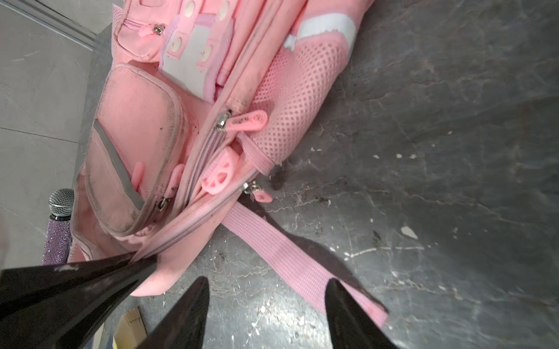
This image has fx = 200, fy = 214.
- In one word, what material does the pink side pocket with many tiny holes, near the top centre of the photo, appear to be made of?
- Mesh
- Forward gap along the approach axis between gripper tips and the loose pink strap at <272, 241>?
- About 6.9 centimeters
- Gripper aimed at the loose pink strap at <272, 241>, within 3 centimeters?
- No
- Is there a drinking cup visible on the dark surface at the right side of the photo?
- No, there is no drinking cup on the dark surface.
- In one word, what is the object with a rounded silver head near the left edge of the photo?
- Microphone
